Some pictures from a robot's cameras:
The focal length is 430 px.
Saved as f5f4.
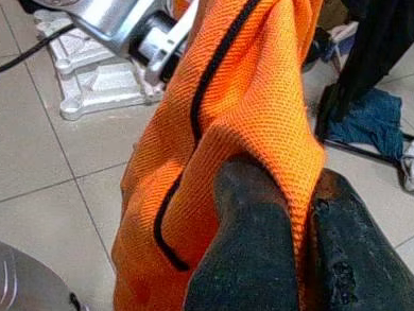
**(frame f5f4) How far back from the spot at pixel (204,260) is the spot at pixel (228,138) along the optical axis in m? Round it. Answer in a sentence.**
The depth of the spot at pixel (228,138) exceeds that of the spot at pixel (204,260) by 0.03 m.

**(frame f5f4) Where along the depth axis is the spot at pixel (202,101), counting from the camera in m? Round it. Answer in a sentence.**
The z-distance from the camera to the spot at pixel (202,101) is 0.13 m.

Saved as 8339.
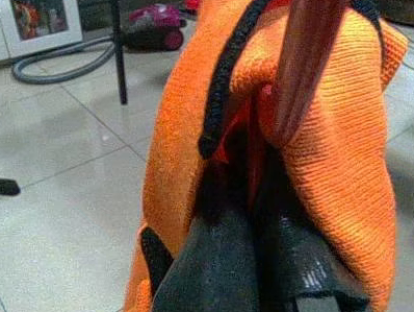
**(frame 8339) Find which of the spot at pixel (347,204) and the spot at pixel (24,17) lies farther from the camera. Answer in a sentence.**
Of the spot at pixel (347,204) and the spot at pixel (24,17), the one farther from the camera is the spot at pixel (24,17).

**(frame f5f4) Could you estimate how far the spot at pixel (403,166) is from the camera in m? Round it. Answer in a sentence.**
Along the camera's viewing axis, the spot at pixel (403,166) is 1.20 m out.

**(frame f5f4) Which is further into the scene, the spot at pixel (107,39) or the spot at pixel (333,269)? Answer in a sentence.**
Between the spot at pixel (107,39) and the spot at pixel (333,269), the greater distance from the camera belongs to the spot at pixel (107,39).

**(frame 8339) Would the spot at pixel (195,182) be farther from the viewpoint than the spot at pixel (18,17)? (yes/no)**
no

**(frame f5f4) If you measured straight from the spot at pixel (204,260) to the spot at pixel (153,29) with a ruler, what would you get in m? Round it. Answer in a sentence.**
Taking depth into account, the spot at pixel (204,260) and the spot at pixel (153,29) are 0.33 m apart.

